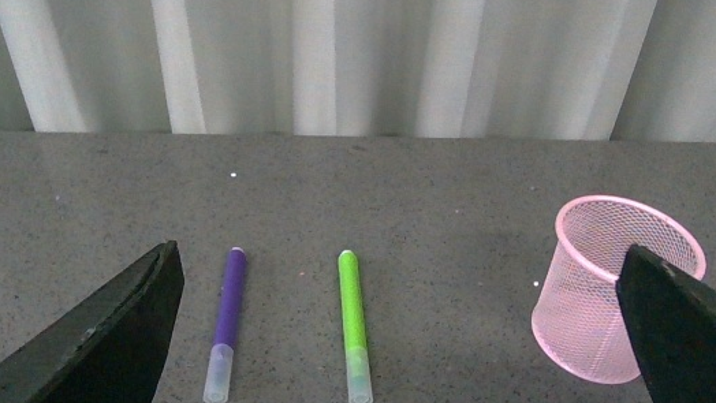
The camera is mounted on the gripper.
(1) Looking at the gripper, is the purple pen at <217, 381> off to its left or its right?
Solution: left
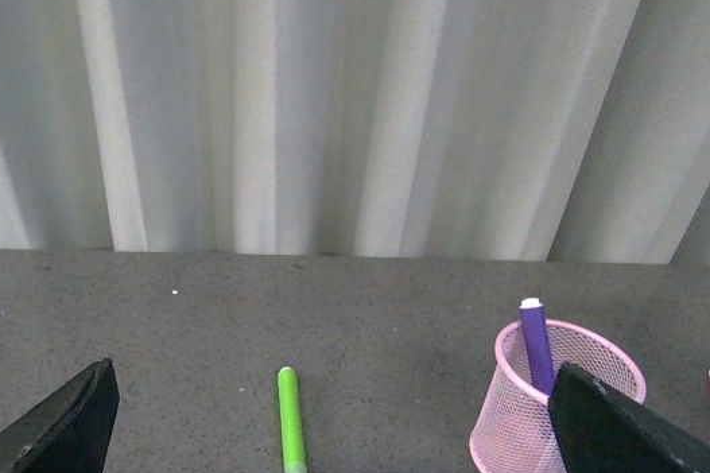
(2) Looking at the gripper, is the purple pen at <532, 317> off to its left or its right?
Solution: right
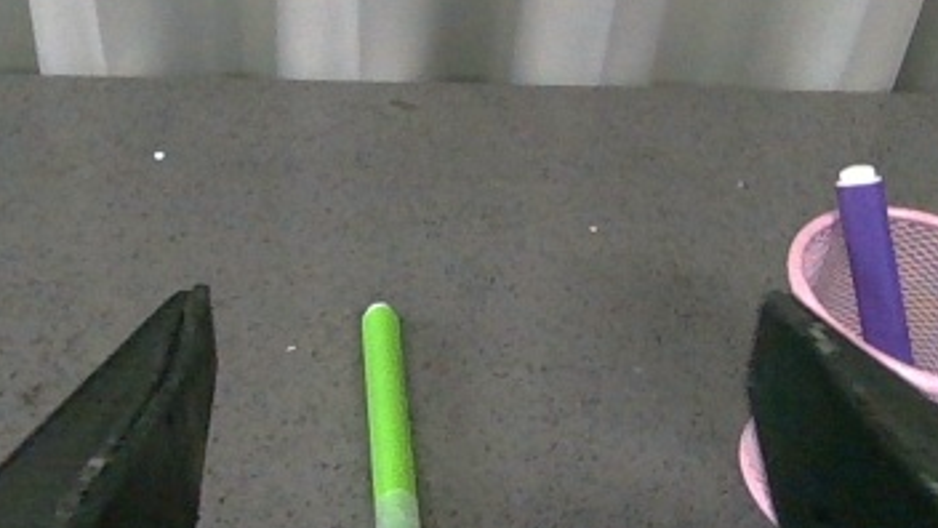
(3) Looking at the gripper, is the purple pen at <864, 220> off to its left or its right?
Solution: right
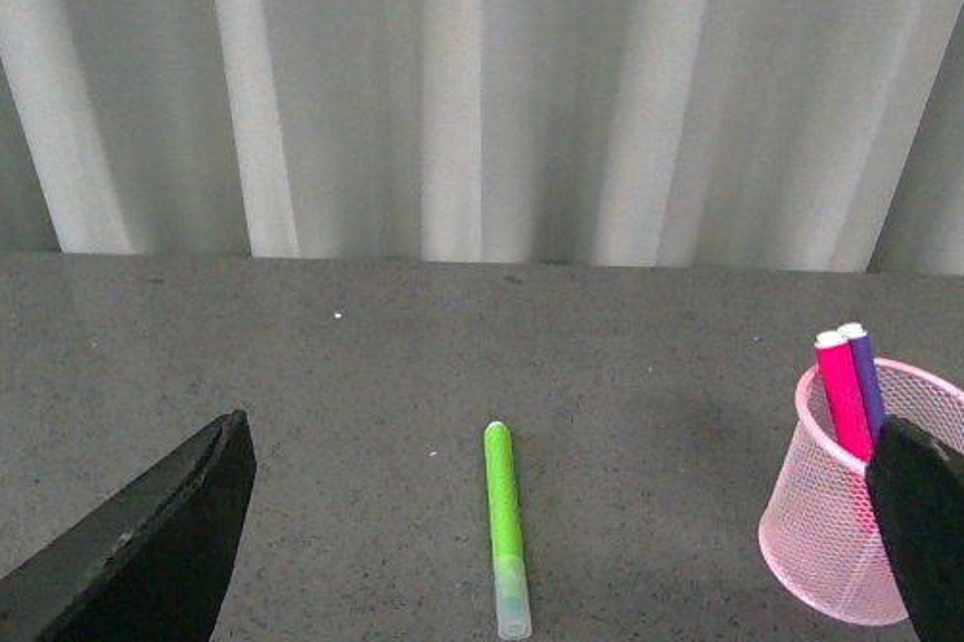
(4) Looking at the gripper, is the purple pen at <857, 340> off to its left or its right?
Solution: right
